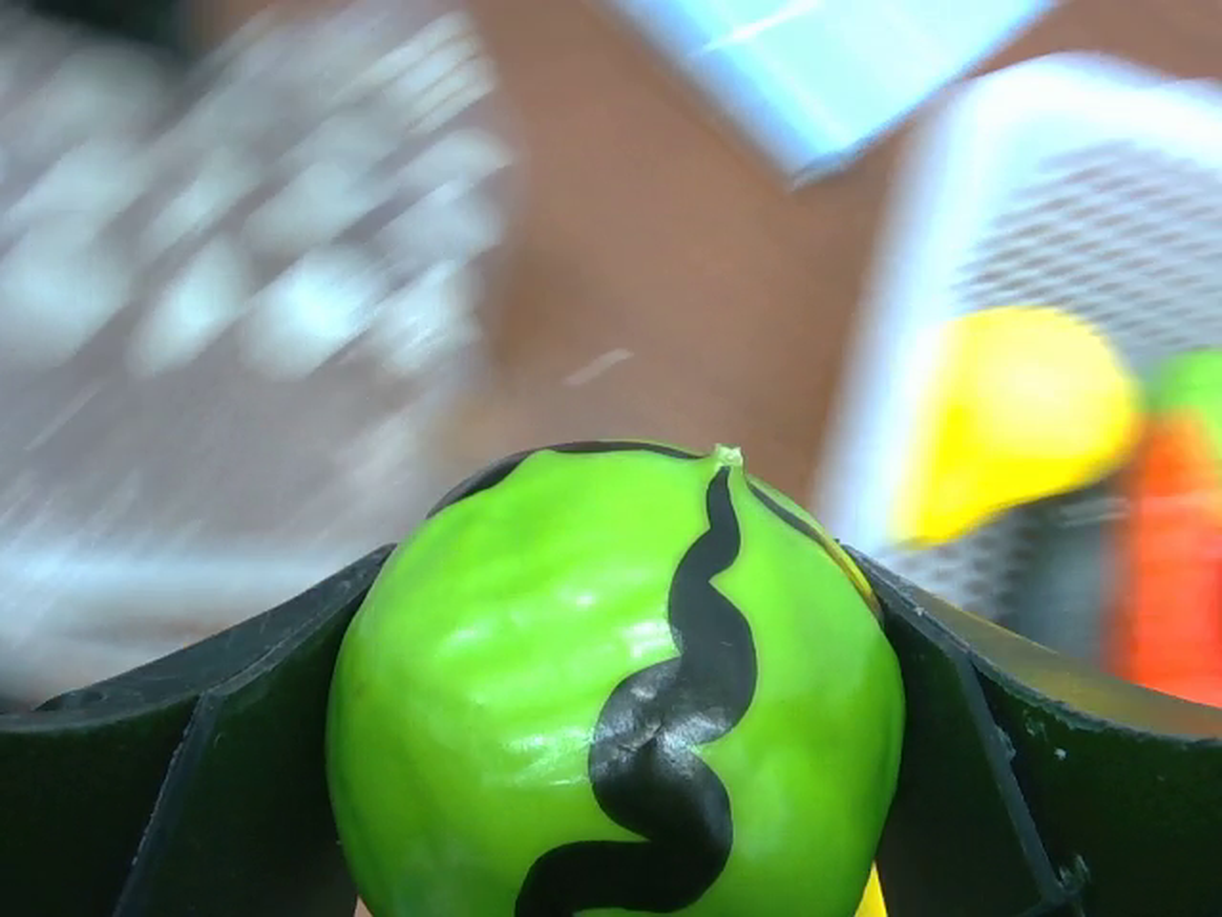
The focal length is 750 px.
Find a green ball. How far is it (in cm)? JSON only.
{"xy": [617, 692], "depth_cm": 8.0}
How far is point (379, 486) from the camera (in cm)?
29.3
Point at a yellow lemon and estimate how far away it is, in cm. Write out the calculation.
Pixel: (1033, 411)
Edge pixels: (958, 320), (1034, 500)
Size in pixels = sqrt((1034 - 958)**2 + (500 - 320)**2) = 195 px
Actual size ~ 7.0 cm
Distance from the camera = focal length * actual size / size in pixels = 750 * 7.0 / 195 = 26.9 cm
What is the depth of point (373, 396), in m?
0.299
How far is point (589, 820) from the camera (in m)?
0.077
